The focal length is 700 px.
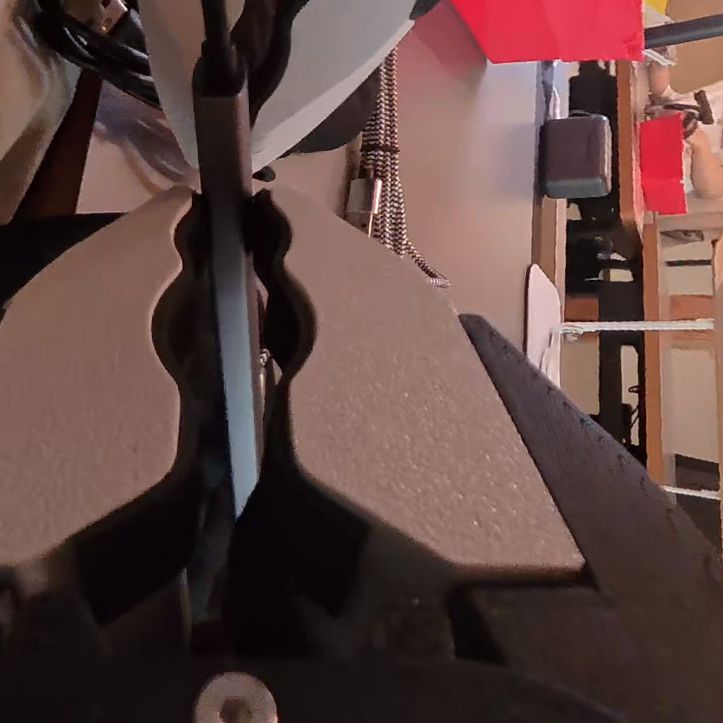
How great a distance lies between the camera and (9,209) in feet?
0.488

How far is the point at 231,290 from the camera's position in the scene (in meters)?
0.136

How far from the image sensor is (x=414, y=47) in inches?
15.02

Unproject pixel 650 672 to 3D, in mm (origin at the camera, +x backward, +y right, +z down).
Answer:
(-67, 22, 24)

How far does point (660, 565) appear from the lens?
0.075 meters

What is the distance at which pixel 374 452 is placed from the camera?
0.260 feet

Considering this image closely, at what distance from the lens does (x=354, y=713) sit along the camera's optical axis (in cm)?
5.6

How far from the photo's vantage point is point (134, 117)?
17.9 centimetres

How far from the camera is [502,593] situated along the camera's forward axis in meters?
0.070

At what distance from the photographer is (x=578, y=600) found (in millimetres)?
71
